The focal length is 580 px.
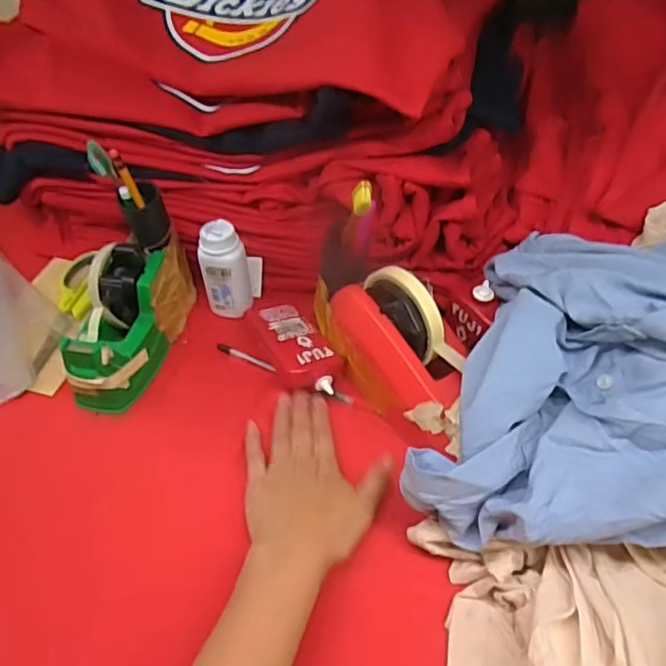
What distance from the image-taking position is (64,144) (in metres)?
0.610

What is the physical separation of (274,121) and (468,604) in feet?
1.434

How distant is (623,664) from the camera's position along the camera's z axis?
330mm

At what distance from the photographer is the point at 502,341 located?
405 millimetres

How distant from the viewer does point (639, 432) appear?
14.11 inches

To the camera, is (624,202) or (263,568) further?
(624,202)

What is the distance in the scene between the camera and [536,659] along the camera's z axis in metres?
0.346

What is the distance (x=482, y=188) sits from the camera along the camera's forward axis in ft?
1.696

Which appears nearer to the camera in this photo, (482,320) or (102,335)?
(482,320)

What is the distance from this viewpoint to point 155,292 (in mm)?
536

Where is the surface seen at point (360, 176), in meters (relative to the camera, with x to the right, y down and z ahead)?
(0.025, -0.140, 0.518)

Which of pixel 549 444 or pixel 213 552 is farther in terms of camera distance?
pixel 213 552

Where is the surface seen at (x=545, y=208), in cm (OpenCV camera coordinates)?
(19.4, -11.4, 52.9)

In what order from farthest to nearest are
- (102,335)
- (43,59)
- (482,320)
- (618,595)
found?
(43,59), (102,335), (482,320), (618,595)

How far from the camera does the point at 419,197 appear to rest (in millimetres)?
515

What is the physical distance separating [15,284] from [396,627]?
19.11 inches

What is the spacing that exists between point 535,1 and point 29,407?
1150 mm

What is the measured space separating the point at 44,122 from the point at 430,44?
0.399 m

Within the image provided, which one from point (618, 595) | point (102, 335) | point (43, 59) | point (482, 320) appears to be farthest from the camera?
point (43, 59)

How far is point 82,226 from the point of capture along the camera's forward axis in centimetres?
66.6

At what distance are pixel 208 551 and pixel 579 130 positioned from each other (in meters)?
0.512

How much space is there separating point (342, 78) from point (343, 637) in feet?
1.345

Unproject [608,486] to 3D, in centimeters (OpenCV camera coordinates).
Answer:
(16.7, 9.3, 34.9)
